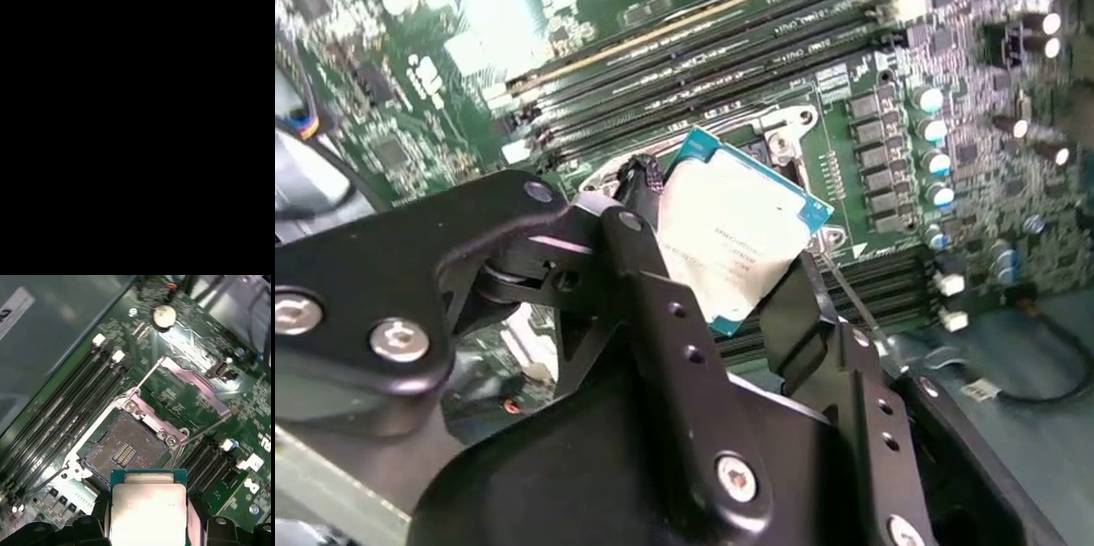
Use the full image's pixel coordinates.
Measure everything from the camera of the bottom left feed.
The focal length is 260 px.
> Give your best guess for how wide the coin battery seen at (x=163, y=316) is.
2.1 centimeters, roughly.
